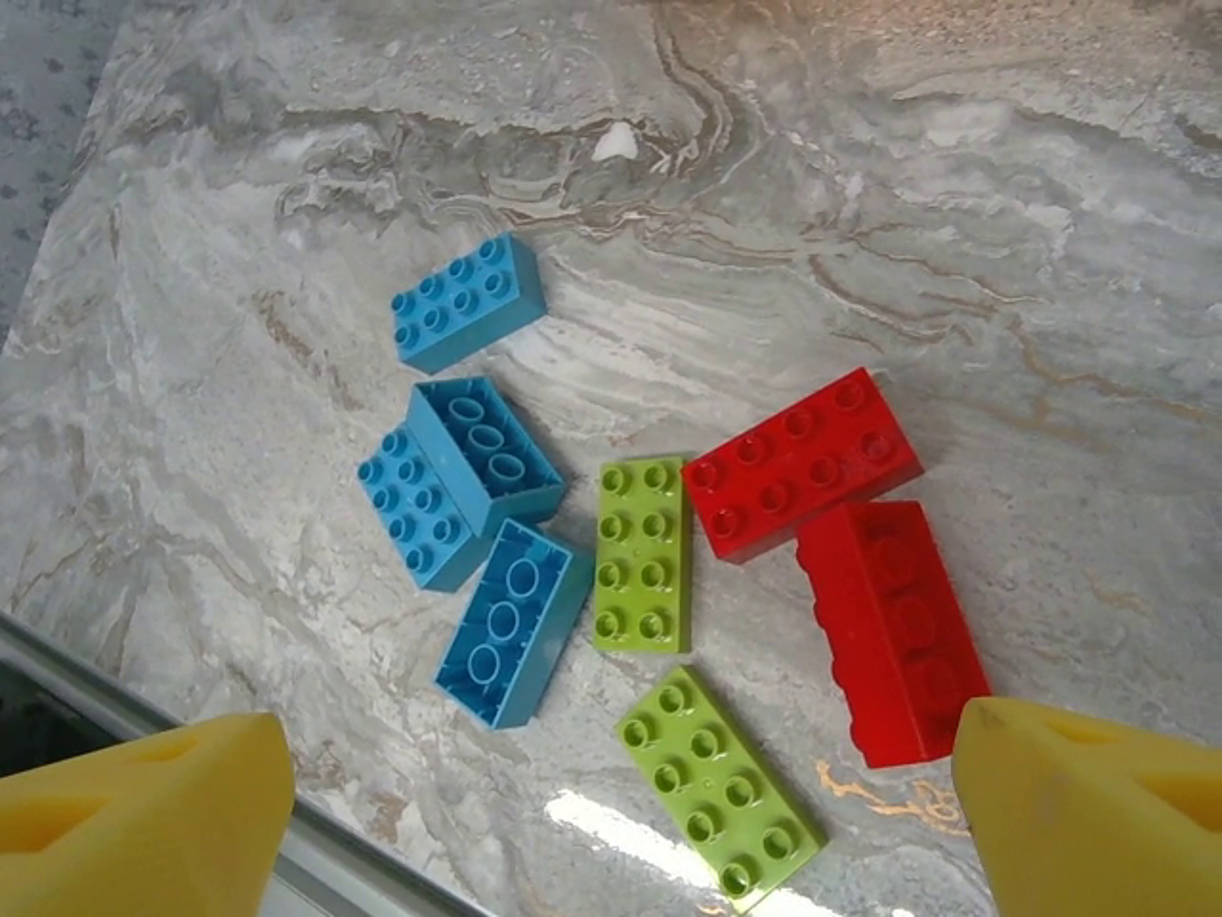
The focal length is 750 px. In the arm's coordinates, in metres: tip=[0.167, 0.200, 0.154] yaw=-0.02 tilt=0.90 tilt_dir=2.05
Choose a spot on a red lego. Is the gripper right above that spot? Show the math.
Red lego: pixel (905, 667)
Spot straight below the gripper: (851, 719)
Gap right in the image ~ 0.015 m
Gap up in the image ~ 0.011 m
Image right, in the arm's axes = (cos(yaw), sin(yaw)) = (cos(-0.02), sin(-0.02)) = (1.000, -0.020)
Image up, in the arm's axes = (-sin(yaw), cos(yaw)) = (0.020, 1.000)
Move = gap right * image right + gap up * image up = 0.015 * (1.000, -0.020) + 0.011 * (0.020, 1.000) = (0.015, 0.011) m
Goal = tip + move = (0.167, 0.200) + (0.015, 0.011) = (0.182, 0.211) m
Length of the move = sqrt(0.015**2 + 0.011**2) = 0.019 m
Lined up (within 0.02 m)? 0.019 < 0.02, so yes
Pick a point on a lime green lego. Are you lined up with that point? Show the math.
Lime green lego: pixel (718, 793)
Spot straight below the gripper: (851, 719)
Gap right in the image ~ -0.046 m
Gap up in the image ~ -0.021 m
Image right, in the arm's axes = (cos(yaw), sin(yaw)) = (cos(-0.02), sin(-0.02)) = (1.000, -0.020)
Image up, in the arm's axes = (-sin(yaw), cos(yaw)) = (0.020, 1.000)
Move = gap right * image right + gap up * image up = -0.046 * (1.000, -0.020) + (-0.021) * (0.020, 1.000) = (-0.046, -0.020) m
Goal = tip + move = (0.167, 0.200) + (-0.046, -0.020) = (0.121, 0.180) m
Length of the move = sqrt((-0.046)**2 + (-0.020)**2) = 0.050 m
Lined up (within 0.02 m)? 0.050 >= 0.02, so no
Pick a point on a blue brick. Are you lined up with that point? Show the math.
Blue brick: pixel (485, 295)
Spot straight below the gripper: (851, 719)
Gap right in the image ~ -0.125 m
Gap up in the image ~ 0.160 m
Image right, in the arm's axes = (cos(yaw), sin(yaw)) = (cos(-0.02), sin(-0.02)) = (1.000, -0.020)
Image up, in the arm's axes = (-sin(yaw), cos(yaw)) = (0.020, 1.000)
Move = gap right * image right + gap up * image up = -0.125 * (1.000, -0.020) + 0.160 * (0.020, 1.000) = (-0.122, 0.163) m
Goal = tip + move = (0.167, 0.200) + (-0.122, 0.163) = (0.045, 0.363) m
Length of the move = sqrt((-0.122)**2 + 0.163**2) = 0.204 m
Lined up (within 0.02 m)? 0.204 >= 0.02, so no
